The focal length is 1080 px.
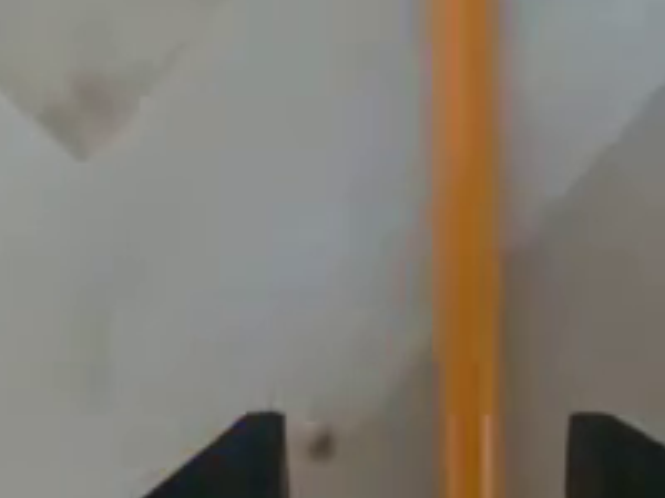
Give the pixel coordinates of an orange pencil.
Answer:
[460, 170]

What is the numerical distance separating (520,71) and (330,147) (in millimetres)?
24

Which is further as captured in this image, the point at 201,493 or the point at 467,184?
the point at 467,184

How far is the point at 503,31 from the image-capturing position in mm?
125

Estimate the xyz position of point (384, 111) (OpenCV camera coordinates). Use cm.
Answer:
(0.6, -1.6, 12.7)

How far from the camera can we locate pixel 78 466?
131 mm

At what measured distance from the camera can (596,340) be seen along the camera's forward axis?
0.405ft

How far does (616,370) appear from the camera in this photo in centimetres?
12.3

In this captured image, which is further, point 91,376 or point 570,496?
point 91,376

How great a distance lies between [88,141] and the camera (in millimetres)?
132

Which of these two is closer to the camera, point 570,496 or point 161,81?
point 570,496

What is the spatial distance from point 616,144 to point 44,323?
0.234 ft

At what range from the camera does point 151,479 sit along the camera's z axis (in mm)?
130

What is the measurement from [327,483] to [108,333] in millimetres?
32

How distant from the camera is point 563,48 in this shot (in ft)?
0.408

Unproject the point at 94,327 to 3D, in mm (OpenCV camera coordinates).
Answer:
(-29, 10, 131)

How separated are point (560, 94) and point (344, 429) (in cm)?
4.6

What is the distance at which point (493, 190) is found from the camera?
4.92 inches
